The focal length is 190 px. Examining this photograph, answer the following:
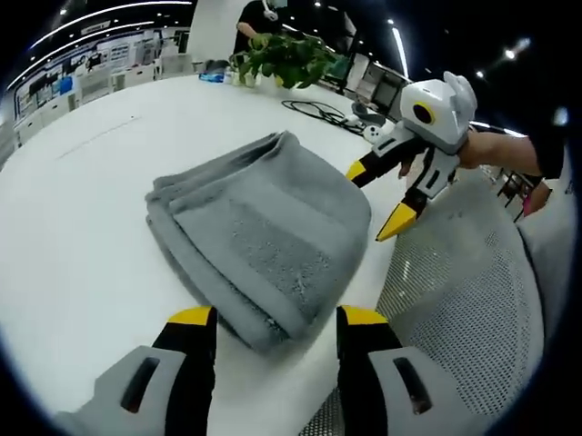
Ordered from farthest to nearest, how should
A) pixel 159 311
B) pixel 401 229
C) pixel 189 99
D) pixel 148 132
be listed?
pixel 189 99
pixel 148 132
pixel 401 229
pixel 159 311

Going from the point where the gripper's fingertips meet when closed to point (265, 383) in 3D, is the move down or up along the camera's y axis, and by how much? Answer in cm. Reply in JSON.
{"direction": "down", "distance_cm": 6.8}

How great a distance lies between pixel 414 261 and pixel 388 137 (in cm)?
16.7

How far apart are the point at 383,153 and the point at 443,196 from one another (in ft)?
0.536

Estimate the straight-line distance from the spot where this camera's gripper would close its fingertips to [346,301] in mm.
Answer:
80

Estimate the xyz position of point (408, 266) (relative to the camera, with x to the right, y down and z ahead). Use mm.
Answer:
(162, 60, 209)

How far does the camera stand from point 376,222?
0.264 m

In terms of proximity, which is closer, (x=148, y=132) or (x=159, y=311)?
(x=159, y=311)

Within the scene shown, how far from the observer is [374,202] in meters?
0.300

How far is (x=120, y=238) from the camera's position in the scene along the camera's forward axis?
0.140 m

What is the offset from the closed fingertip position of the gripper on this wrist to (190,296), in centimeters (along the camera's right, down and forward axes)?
(-7.3, 1.0, 0.9)

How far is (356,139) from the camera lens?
51.7 cm

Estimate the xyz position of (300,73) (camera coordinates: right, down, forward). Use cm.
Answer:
(5.3, -50.3, 51.3)

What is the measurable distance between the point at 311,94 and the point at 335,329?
1.130 metres

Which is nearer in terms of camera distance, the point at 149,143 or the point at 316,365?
the point at 316,365

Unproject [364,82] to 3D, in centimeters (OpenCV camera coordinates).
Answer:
(261.6, -458.0, 473.4)

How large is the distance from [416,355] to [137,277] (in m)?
0.195

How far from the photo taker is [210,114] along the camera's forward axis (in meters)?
0.379

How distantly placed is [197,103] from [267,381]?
0.605 m

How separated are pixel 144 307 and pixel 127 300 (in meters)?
0.018

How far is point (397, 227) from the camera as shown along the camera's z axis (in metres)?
0.169

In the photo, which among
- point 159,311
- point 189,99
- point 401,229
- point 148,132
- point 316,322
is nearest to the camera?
point 159,311

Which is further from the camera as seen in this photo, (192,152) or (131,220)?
(192,152)

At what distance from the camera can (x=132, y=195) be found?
17.7 centimetres

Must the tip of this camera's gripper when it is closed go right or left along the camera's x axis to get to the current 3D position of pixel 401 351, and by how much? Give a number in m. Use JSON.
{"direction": "right", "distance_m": 0.049}

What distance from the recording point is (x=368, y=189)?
0.325 meters

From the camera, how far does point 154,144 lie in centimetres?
25.3
